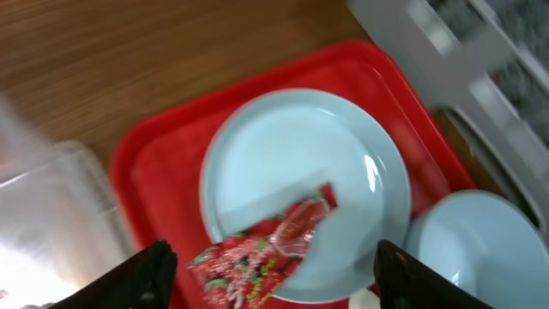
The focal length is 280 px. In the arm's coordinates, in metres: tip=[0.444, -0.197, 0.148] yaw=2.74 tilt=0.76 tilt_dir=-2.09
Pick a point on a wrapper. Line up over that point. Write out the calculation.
Wrapper: at (267, 245)
Where the gripper would land: (254, 245)
Gap right in the image ~ 0.011 m
Gap up in the image ~ 0.000 m
Image right, in the arm's axes = (cos(yaw), sin(yaw)) = (cos(2.74), sin(2.74)) = (-0.920, 0.391)
Image up, in the arm's axes = (-sin(yaw), cos(yaw)) = (-0.391, -0.920)
Move = gap right * image right + gap up * image up = 0.011 * (-0.920, 0.391) + 0.000 * (-0.391, -0.920) = (-0.010, 0.004) m
Goal = tip + move = (0.444, -0.197) + (-0.010, 0.004) = (0.434, -0.193) m
Distance to move = sqrt((-0.010)**2 + 0.004**2) = 0.011 m
Lined up to begin with (within 0.02 m)? 0.011 < 0.02, so yes
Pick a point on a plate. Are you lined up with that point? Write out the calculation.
Plate: at (292, 154)
Where the gripper would land: (254, 245)
Gap right in the image ~ 0.035 m
Gap up in the image ~ 0.081 m
Image right, in the arm's axes = (cos(yaw), sin(yaw)) = (cos(2.74), sin(2.74)) = (-0.920, 0.391)
Image up, in the arm's axes = (-sin(yaw), cos(yaw)) = (-0.391, -0.920)
Move = gap right * image right + gap up * image up = 0.035 * (-0.920, 0.391) + 0.081 * (-0.391, -0.920) = (-0.064, -0.061) m
Goal = tip + move = (0.444, -0.197) + (-0.064, -0.061) = (0.380, -0.258) m
Distance to move = sqrt((-0.064)**2 + (-0.061)**2) = 0.088 m
Lined up (within 0.02 m)? 0.088 >= 0.02, so no
